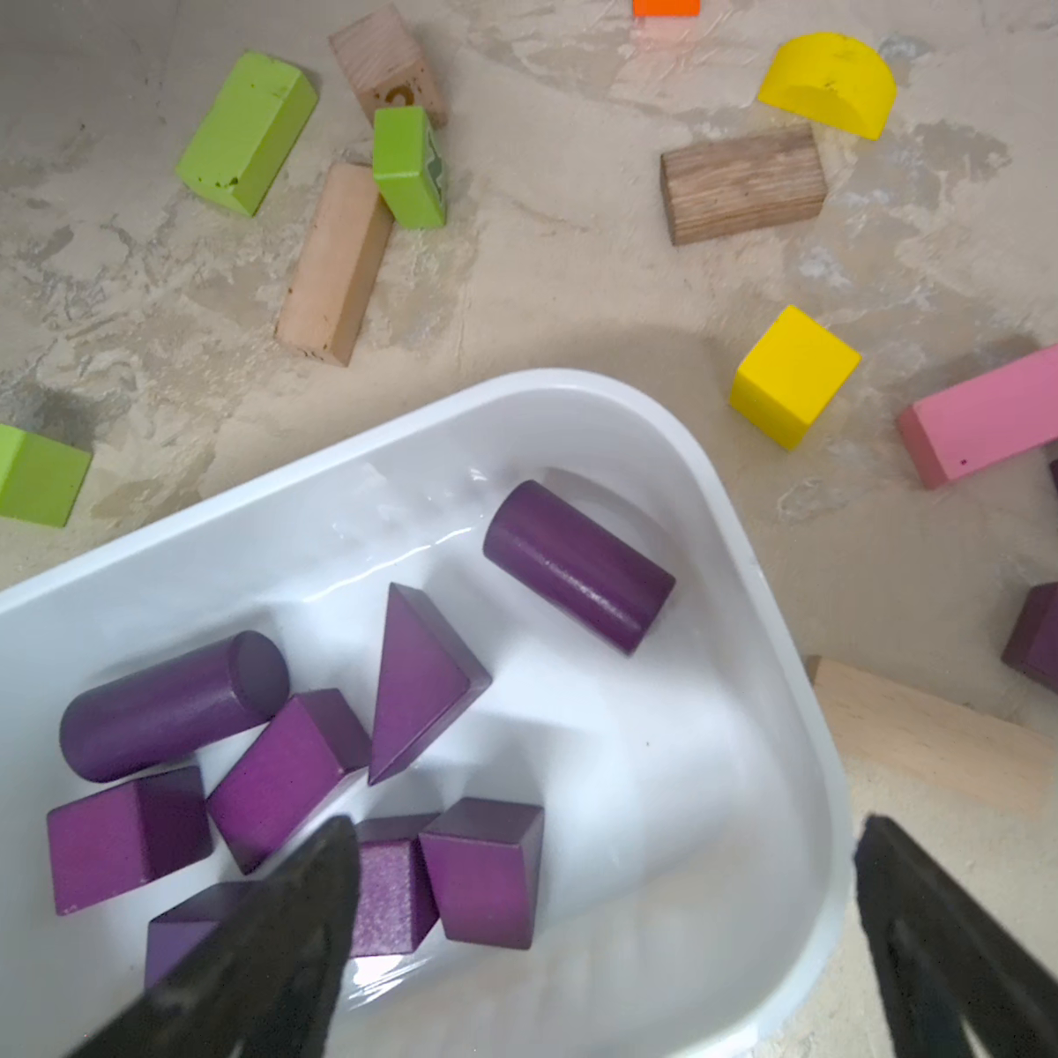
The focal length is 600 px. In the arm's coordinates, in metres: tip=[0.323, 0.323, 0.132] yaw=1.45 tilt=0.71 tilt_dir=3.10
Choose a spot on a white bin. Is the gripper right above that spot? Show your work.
White bin: at (560, 380)
Where the gripper would land: (635, 766)
Error right in the picture ≈ -0.019 m
Error up in the picture ≈ 0.104 m
Picture right, in the arm's axes = (cos(yaw), sin(yaw)) = (cos(1.45), sin(1.45)) = (0.121, 0.993)
Picture up, in the arm's axes = (-sin(yaw), cos(yaw)) = (-0.993, 0.121)
Move = error right × picture right + error up × picture up = -0.019 × (0.121, 0.993) + 0.104 × (-0.993, 0.121) = (-0.106, -0.006) m
Goal = tip + move = (0.323, 0.323) + (-0.106, -0.006) = (0.217, 0.317) m
Length of the move = √((-0.106)² + (-0.006)²) = 0.106 m
Lined up (within 0.02 m)? 0.106 ≥ 0.02, so no
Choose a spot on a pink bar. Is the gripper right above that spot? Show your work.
Pink bar: at (1001, 413)
Where the gripper would land: (635, 766)
Error right in the picture ≈ 0.130 m
Error up in the picture ≈ 0.115 m
Picture right, in the arm's axes = (cos(yaw), sin(yaw)) = (cos(1.45), sin(1.45)) = (0.121, 0.993)
Picture up, in the arm's axes = (-sin(yaw), cos(yaw)) = (-0.993, 0.121)
Move = error right × picture right + error up × picture up = 0.130 × (0.121, 0.993) + 0.115 × (-0.993, 0.121) = (-0.098, 0.143) m
Goal = tip + move = (0.323, 0.323) + (-0.098, 0.143) = (0.225, 0.466) m
Length of the move = √((-0.098)² + 0.143²) = 0.173 m
Lined up (within 0.02 m)? 0.173 ≥ 0.02, so no
